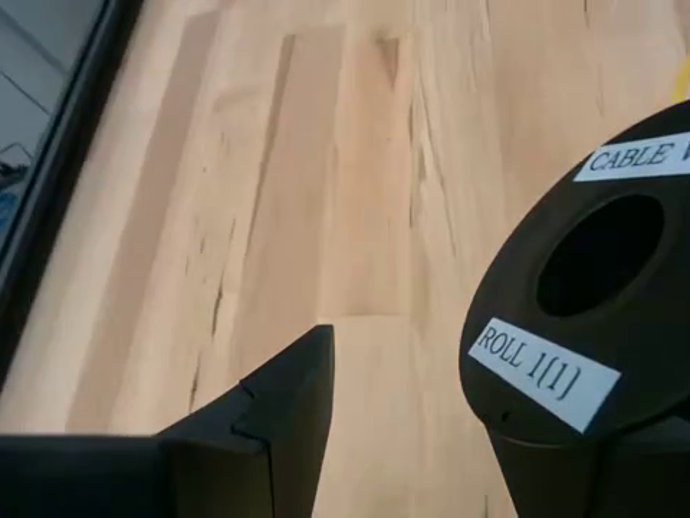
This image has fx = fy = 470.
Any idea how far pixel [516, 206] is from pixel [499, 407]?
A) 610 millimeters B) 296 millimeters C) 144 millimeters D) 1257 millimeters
C
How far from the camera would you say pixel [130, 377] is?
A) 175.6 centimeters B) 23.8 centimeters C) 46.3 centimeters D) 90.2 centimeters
B
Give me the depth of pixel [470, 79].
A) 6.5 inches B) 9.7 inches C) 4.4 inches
B
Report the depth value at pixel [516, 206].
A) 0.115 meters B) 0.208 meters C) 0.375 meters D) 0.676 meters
B
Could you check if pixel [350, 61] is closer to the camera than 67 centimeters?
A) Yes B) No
A
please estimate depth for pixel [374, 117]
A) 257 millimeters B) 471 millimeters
A
